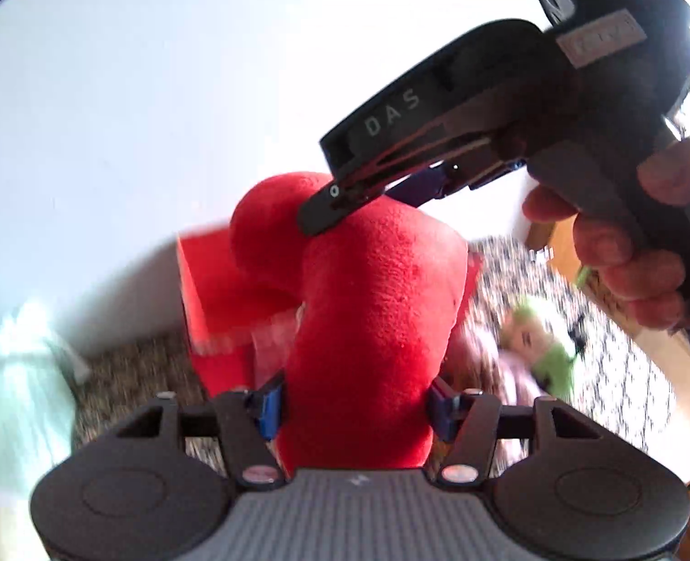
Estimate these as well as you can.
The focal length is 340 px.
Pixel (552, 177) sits 9.0 centimetres from the camera.
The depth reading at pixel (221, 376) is 29.8 centimetres.
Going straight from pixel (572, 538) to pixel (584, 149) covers 9.9 centimetres.
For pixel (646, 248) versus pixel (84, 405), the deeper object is pixel (84, 405).
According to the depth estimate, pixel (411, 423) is 11.1 centimetres from the camera.
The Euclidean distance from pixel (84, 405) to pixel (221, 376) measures 22.4 centimetres.
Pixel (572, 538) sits 3.4 centimetres from the camera.
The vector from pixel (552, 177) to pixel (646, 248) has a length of 4.2 centimetres.
